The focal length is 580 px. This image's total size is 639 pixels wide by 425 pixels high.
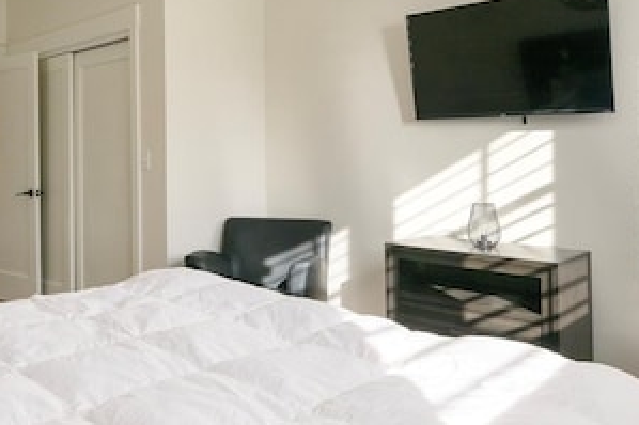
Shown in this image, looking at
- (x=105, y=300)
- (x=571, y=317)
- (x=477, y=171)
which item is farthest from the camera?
(x=477, y=171)

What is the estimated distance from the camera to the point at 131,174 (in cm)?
372

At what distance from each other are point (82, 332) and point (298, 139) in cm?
238

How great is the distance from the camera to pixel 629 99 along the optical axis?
99.2 inches

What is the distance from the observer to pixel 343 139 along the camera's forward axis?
358 centimetres

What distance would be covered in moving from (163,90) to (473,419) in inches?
110

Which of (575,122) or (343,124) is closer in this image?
(575,122)

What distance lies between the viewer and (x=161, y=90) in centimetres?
339

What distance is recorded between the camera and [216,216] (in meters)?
3.72

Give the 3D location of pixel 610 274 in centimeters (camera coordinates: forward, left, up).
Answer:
(266, -131, -26)

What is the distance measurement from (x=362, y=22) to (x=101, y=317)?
238 cm

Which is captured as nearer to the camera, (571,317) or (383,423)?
(383,423)

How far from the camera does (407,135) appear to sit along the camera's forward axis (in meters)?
3.30

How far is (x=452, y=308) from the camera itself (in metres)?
2.78

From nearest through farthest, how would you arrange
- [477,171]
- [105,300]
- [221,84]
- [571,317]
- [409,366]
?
[409,366] < [105,300] < [571,317] < [477,171] < [221,84]

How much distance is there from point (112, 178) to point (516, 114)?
2.68 metres

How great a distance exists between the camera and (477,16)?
282cm

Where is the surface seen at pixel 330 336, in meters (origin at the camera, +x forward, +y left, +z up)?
(1.60, -0.03, -0.32)

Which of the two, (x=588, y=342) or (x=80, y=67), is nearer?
(x=588, y=342)

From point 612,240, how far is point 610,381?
154 centimetres

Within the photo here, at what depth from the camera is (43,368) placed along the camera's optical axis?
1365 mm

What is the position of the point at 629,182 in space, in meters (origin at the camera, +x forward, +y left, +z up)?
(2.56, -1.37, 0.15)

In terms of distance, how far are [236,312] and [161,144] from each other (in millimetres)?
1873
